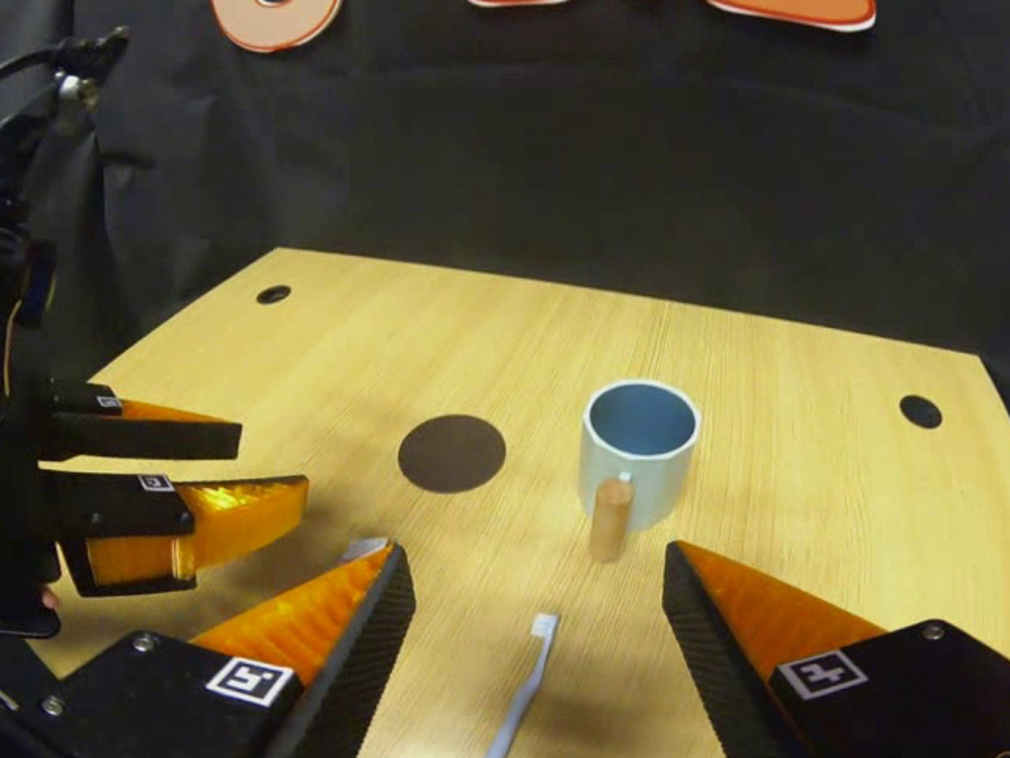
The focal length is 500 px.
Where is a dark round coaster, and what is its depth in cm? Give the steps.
Pixel: (452, 449)
Endpoints: (399, 453), (504, 453)
Size in pixels = 504 − 399 = 105 px
Real size ≈ 8.3 cm
Depth = focal length × real size ÷ size in pixels = 500 × 8.3 ÷ 105 = 39.5 cm
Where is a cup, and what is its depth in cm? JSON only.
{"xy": [640, 418], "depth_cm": 31.9}
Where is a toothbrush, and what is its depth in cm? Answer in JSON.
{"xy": [543, 622], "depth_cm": 24.9}
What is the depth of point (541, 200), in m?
0.54
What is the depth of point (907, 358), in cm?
46.3
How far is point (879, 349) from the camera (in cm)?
47.9
